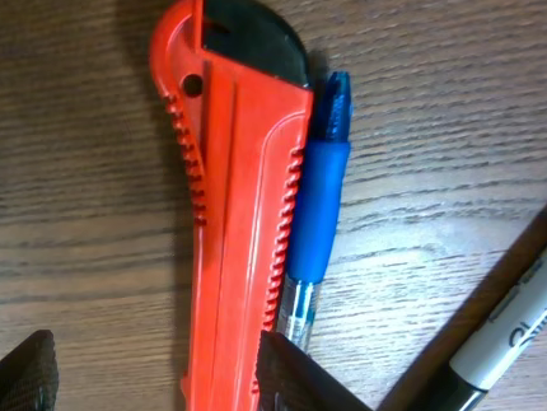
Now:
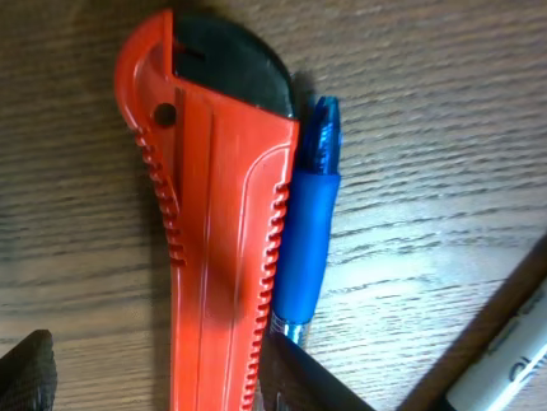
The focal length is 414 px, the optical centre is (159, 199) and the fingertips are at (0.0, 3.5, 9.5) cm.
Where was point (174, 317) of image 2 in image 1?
[196, 274]
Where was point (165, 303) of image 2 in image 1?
[187, 265]
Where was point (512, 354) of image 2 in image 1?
[512, 320]
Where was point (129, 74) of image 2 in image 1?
[162, 47]
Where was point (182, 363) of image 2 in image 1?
[201, 320]
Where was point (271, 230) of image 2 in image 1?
[286, 193]
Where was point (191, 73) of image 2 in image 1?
[217, 46]
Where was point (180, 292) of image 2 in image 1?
[201, 250]
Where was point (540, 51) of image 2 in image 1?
[538, 32]
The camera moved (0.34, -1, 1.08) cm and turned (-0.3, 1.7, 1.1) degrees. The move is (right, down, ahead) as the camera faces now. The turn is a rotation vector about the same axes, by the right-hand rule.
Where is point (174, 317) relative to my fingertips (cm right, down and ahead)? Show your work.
Match in image 1: (196, 274)
Lens distortion: small
Without the rotation = (196, 274) rotated by (0.3, -1.7, -1.1) degrees = (185, 271)
Shift in y = 271 - 317 = -46 px
Pixels from centre = 271 - 199 = 72 px
Depth = (focal length * move down - pixels from centre * move ahead) / shift = (414 * (-1) - 72 * 1.08) / (-46) = (-414 - 77.76) / (-46) = -491.76 / (-46) = 10.7 cm
Right of the camera = (x - centre x) * depth / focal length = (174 - 159) * 10.7 / 414 = 0.4 cm
Down from the camera = (y - centre y) * depth / focal length = (317 - 199) * 10.7 / 414 = 3.0 cm
Offset = (right, down, depth) - fingertips = (0.4, 3.0, 10.7) - (0.0, 3.5, 9.5) = (0.4, -0.5, 1.2) cm
Would the fingertips close on that exact spot? maybe
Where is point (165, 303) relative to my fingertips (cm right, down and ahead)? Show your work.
Match in image 1: (187, 265)
Lens distortion: small
Without the rotation = (187, 265) rotated by (0.3, -1.7, -1.1) degrees = (176, 262)
Shift in y = 262 - 303 = -41 px
Pixels from centre = 262 - 199 = 63 px
Depth = (focal length * move down - pixels from centre * move ahead) / shift = (414 * (-1) - 63 * 1.08) / (-41) = (-414 - 68.04) / (-41) = -482.04 / (-41) = 11.8 cm
Right of the camera = (x - centre x) * depth / focal length = (165 - 159) * 11.8 / 414 = 0.2 cm
Down from the camera = (y - centre y) * depth / focal length = (303 - 199) * 11.8 / 414 = 3.0 cm
Offset = (right, down, depth) - fingertips = (0.2, 3.0, 11.8) - (0.0, 3.5, 9.5) = (0.2, -0.5, 2.3) cm
Would the fingertips close on that exact spot? no
